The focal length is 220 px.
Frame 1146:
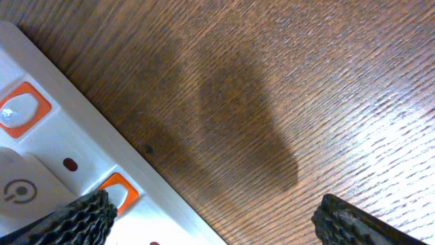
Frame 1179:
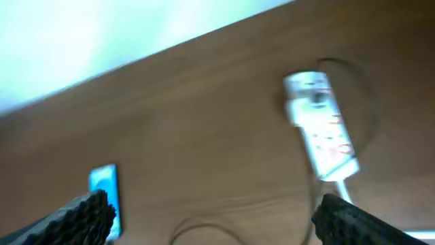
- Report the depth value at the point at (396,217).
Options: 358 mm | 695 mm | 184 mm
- 358 mm
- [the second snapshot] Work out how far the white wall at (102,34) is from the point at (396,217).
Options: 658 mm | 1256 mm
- 658 mm
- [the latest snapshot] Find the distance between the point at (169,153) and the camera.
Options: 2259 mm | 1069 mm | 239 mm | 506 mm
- 506 mm
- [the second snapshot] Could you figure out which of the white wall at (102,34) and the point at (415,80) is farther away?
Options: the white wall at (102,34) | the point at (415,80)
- the white wall at (102,34)
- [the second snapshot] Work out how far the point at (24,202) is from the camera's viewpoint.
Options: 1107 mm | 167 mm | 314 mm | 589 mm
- 589 mm
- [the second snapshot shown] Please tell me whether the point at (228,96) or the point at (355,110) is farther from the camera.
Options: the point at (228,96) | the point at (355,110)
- the point at (228,96)
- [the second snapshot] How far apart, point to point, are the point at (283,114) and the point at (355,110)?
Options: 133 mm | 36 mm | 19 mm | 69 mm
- 133 mm
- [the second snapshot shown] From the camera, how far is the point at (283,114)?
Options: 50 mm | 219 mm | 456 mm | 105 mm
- 456 mm
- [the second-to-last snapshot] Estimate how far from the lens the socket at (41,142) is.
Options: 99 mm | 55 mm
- 99 mm
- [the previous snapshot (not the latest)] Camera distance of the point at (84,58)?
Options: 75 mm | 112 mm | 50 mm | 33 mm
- 112 mm
